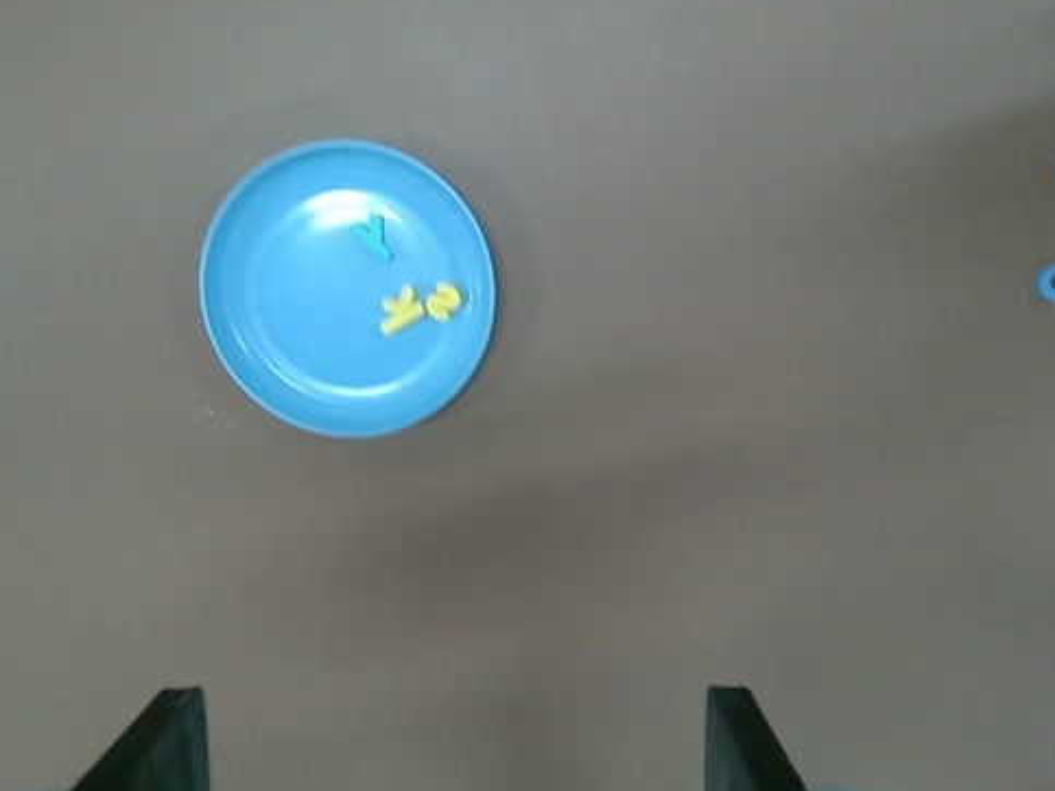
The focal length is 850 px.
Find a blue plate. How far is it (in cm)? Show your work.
Pixel: (348, 287)
Endpoints: (199, 288), (494, 288)
Size in pixels = 494 - 199 = 295 px
Physical size: about 19.9 cm
Distance from the camera = focal length * physical size / size in pixels = 850 * 19.9 / 295 = 57.3 cm
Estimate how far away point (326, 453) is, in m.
0.614
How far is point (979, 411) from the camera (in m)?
0.611
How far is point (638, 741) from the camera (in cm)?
66.3
